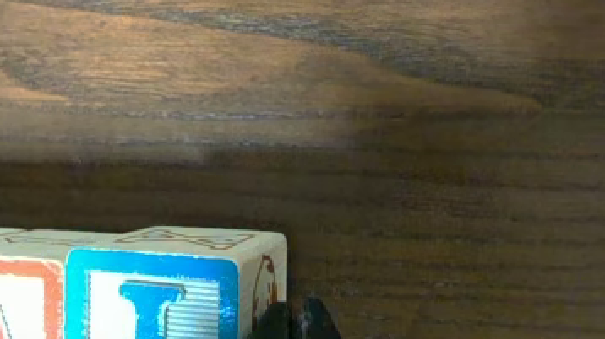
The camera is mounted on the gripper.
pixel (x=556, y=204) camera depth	10.6 cm
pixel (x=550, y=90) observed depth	10.6 cm
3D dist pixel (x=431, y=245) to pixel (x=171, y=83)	6.5 cm
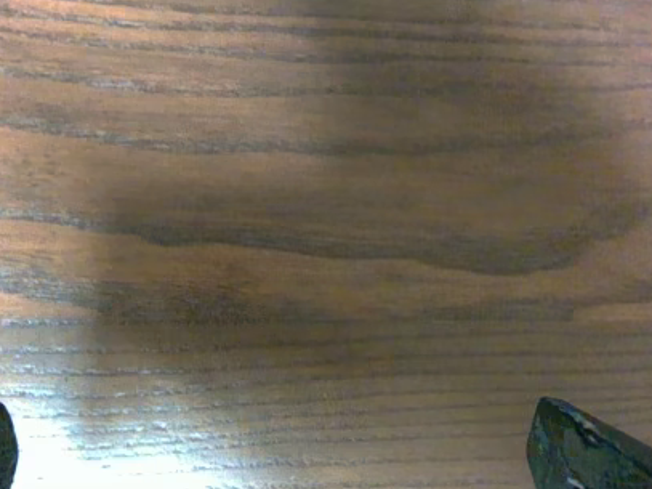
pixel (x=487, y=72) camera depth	16.6 cm
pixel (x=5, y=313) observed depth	12.8 cm
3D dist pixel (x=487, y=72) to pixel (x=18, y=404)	16.5 cm
